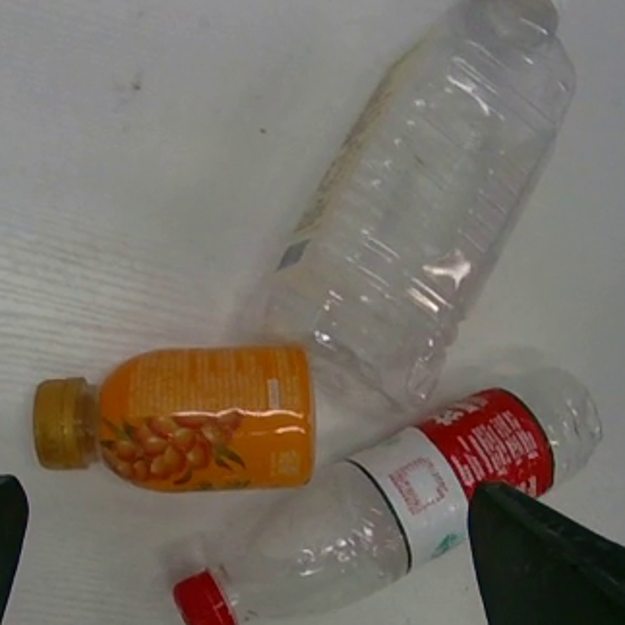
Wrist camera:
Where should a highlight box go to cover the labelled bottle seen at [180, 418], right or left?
Left
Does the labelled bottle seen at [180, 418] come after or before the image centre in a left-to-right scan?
Before
